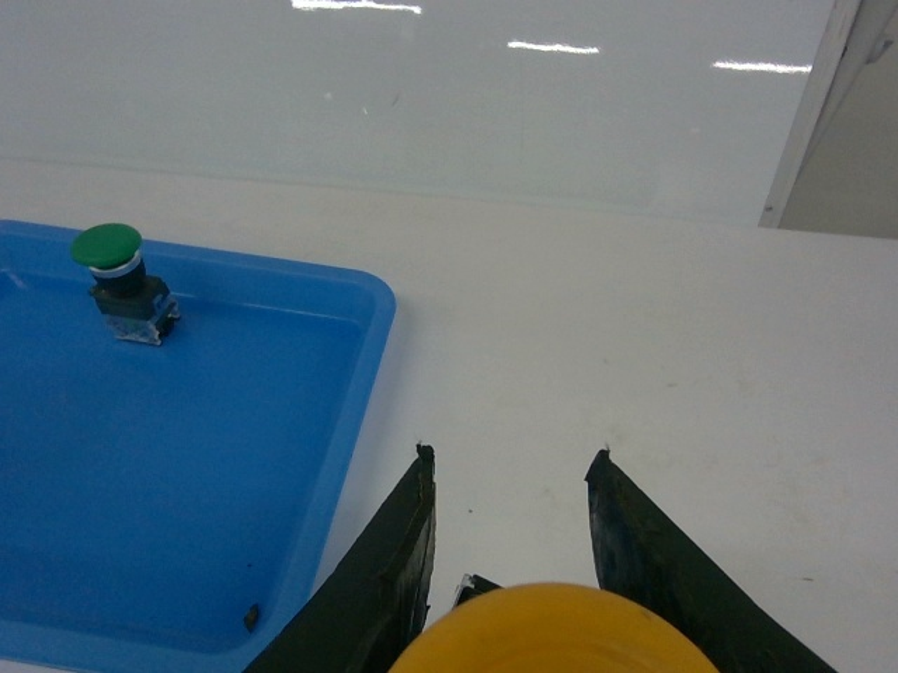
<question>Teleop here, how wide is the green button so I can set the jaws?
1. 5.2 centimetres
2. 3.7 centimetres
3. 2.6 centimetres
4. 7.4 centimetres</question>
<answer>2. 3.7 centimetres</answer>
